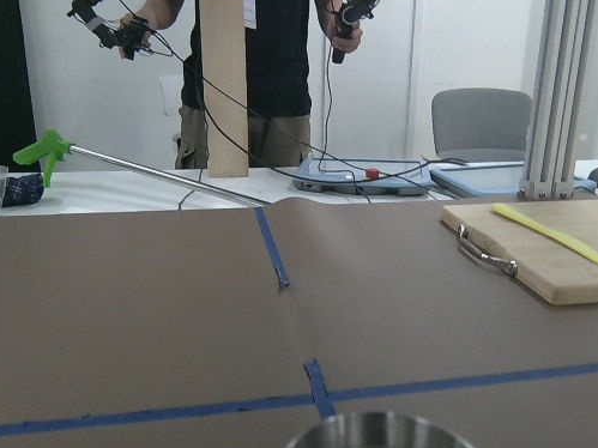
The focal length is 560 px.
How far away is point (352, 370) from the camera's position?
14.40 inches

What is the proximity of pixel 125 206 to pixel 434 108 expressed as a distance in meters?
1.550

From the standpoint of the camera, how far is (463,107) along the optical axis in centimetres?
226.7

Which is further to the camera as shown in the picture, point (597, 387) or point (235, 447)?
point (597, 387)

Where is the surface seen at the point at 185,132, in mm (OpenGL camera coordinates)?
(-334, 270, -1653)

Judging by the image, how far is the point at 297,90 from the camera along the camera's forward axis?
1.557 m

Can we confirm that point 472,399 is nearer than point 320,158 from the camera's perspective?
Yes

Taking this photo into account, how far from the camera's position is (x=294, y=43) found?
1512 millimetres

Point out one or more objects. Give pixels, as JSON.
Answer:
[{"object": "operator", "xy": [248, 40]}]

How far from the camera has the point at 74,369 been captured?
36.6 cm

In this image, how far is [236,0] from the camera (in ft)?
3.908

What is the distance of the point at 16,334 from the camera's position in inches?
16.01

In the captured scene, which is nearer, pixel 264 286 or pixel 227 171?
pixel 264 286

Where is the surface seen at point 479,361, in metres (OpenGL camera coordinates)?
(0.124, -0.094, -0.377)

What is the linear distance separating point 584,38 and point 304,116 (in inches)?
38.67

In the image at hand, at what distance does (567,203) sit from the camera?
69.6 cm

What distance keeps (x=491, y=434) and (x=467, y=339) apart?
104mm

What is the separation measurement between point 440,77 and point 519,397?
2.525 m
